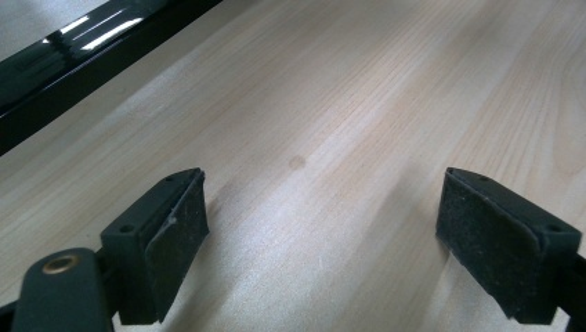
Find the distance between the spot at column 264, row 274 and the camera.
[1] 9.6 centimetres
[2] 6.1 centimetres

1

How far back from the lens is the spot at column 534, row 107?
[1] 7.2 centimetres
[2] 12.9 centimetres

2

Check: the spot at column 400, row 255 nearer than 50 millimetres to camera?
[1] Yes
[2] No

2

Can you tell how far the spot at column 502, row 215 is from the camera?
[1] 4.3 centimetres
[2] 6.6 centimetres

2

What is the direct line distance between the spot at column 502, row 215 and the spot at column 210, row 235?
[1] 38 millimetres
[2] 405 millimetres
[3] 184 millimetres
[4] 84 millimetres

4

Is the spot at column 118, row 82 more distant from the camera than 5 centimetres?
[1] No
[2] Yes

2

